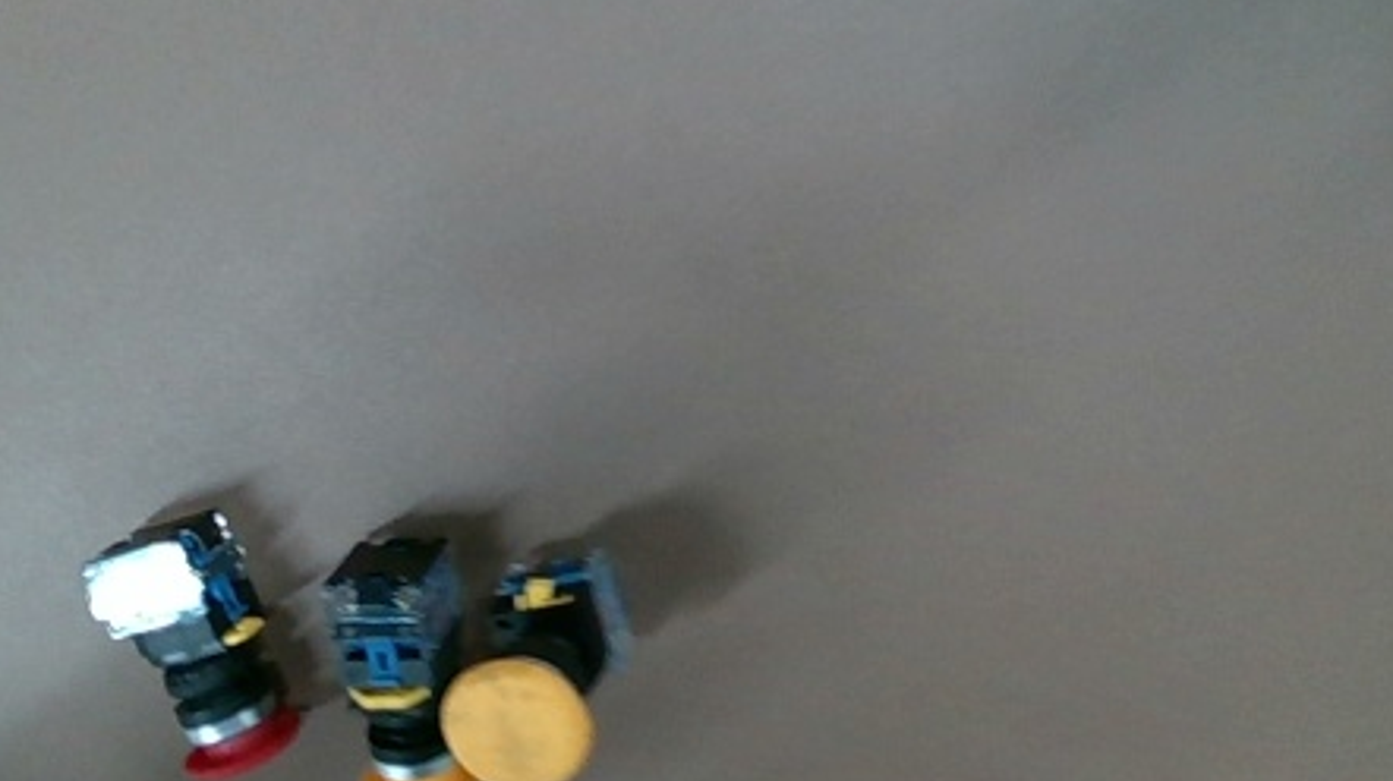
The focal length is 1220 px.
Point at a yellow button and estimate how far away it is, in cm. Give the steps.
Position in the image: (515, 716)
Edges: (442, 725), (594, 725)
Size in the image = 594 - 442 = 152 px
Physical size ≈ 4.0 cm
Distance = focal length * physical size / size in the image = 1220 * 4.0 / 152 = 32.1 cm
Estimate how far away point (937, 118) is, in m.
0.319
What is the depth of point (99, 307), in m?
0.362
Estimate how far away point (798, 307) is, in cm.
34.0
